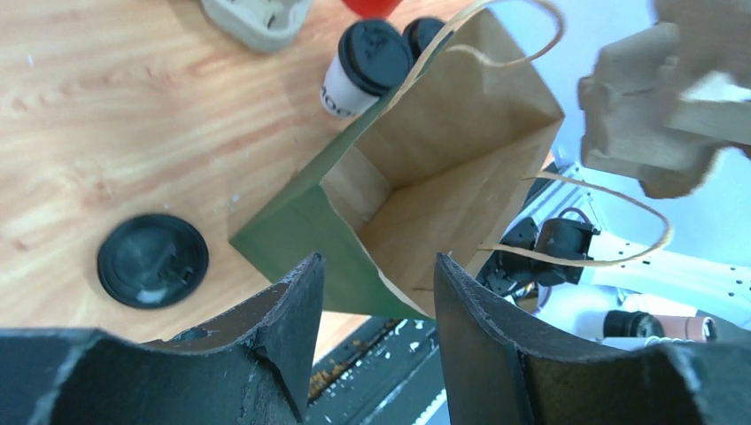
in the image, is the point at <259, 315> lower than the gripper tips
yes
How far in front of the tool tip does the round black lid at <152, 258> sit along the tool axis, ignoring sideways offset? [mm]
117
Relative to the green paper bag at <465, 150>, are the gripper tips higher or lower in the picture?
lower
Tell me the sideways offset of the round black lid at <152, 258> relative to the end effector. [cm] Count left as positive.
22.1
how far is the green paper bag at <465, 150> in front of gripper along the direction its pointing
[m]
0.226
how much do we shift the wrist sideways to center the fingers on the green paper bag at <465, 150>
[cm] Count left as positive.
-8.7
